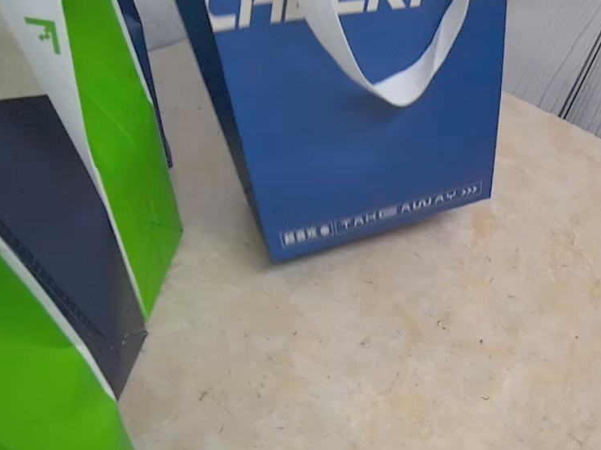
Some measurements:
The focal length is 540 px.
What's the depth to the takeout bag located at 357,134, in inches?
15.2 inches
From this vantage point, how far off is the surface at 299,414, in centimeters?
36.1 centimeters
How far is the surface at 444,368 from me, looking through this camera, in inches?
15.2 inches
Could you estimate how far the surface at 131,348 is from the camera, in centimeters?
37.3 centimeters
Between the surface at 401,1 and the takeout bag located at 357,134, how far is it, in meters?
0.083 meters
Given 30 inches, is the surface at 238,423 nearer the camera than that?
yes
